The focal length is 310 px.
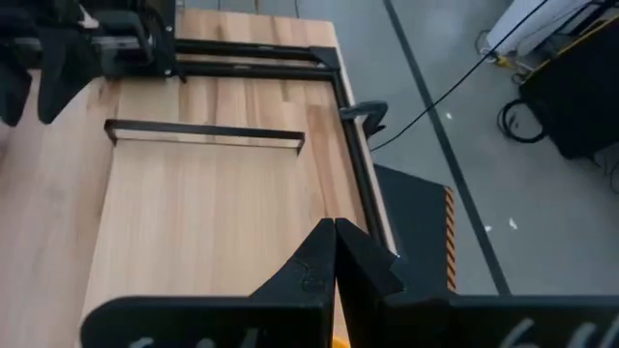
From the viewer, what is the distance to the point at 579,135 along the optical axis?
1836 millimetres

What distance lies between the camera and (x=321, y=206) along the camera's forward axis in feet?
1.691

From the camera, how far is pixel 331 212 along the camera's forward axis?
1.691 feet

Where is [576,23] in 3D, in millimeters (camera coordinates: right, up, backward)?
(2009, 1137, -2314)

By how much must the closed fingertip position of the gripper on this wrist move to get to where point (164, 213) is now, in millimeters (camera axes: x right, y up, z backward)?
(-152, -18, -203)

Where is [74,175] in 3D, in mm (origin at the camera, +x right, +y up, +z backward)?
(-334, 2, -450)

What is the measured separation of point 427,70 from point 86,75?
213.1cm

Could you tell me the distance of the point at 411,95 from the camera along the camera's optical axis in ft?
6.321

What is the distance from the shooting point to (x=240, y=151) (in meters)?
0.362

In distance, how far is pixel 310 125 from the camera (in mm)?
588

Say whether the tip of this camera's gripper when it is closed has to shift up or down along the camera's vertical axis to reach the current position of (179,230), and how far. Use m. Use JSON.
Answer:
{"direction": "down", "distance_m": 0.034}

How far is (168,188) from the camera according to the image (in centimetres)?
32.3

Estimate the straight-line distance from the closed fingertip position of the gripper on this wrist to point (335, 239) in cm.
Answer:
2.2

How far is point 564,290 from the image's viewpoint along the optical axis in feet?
5.024

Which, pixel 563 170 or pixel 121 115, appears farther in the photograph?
pixel 563 170

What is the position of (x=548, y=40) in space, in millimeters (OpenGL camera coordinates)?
(1826, 1030, -2342)

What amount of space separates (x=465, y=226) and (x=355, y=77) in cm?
103.5

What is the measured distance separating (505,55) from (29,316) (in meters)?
2.866

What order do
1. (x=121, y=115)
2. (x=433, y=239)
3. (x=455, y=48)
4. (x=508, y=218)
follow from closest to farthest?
(x=121, y=115) → (x=433, y=239) → (x=508, y=218) → (x=455, y=48)

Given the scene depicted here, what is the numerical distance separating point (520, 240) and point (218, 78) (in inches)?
67.20

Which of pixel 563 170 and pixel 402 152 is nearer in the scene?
pixel 402 152

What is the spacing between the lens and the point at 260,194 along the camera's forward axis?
0.344 meters

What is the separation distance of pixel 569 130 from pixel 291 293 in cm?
243.1

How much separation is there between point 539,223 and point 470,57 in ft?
4.103

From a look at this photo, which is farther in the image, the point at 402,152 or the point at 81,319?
the point at 402,152

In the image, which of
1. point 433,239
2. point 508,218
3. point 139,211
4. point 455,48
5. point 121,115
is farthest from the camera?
point 455,48

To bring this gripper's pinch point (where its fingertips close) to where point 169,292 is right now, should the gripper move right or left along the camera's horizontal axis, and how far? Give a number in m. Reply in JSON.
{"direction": "left", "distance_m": 0.134}
